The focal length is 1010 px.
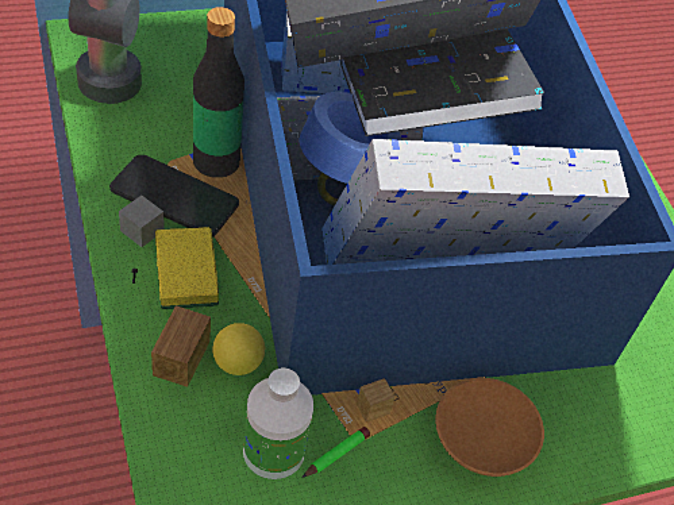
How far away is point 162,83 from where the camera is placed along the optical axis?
140.3 cm

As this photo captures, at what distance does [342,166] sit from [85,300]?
97.5cm

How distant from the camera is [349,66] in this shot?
121.0cm

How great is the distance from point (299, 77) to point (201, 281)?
0.37 m

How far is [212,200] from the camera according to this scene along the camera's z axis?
49.90 inches

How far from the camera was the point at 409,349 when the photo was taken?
1080 mm

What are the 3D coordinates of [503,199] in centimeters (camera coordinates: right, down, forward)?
(16.3, -5.2, 98.8)

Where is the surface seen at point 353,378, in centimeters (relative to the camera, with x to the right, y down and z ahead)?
(1.8, 13.9, 110.7)

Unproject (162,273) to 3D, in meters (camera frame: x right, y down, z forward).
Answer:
(-0.199, 0.024, 1.170)

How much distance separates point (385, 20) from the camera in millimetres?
1113

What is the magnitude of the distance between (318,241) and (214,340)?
7.63 inches

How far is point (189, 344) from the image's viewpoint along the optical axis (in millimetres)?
1086

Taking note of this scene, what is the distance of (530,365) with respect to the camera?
1.16 m

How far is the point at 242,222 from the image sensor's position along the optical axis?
126.2 cm

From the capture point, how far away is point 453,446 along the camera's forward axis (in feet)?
3.57

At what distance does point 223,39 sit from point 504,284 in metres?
0.42

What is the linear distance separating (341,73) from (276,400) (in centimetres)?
58.5
